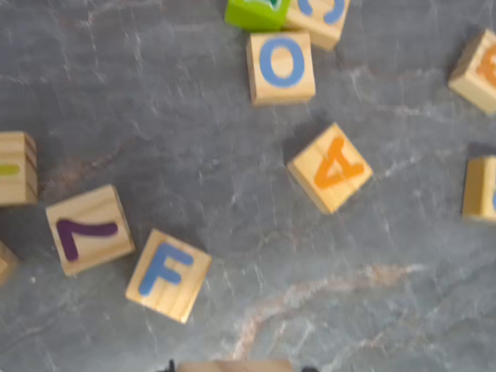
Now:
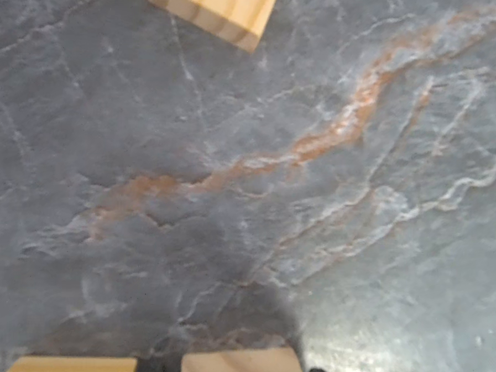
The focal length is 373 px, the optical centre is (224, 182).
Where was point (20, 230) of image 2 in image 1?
out of view
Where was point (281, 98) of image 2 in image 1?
[201, 339]
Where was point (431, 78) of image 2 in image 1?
[284, 323]
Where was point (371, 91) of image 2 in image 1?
[251, 332]
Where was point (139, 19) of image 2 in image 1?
[124, 300]
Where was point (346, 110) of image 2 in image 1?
[238, 343]
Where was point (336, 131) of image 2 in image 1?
[232, 356]
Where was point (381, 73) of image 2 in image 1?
[256, 322]
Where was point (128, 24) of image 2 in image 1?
[118, 303]
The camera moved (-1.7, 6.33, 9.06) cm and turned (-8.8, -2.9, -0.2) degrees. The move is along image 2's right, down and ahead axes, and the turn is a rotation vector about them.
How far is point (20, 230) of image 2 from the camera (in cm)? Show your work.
In image 1: out of view, so can't triangulate
Depth ≈ 9.5 cm
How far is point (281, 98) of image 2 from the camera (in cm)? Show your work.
In image 1: (201, 339)
Lens distortion: small, but non-square pixels can throw off triangulation
Depth ≈ 9.8 cm
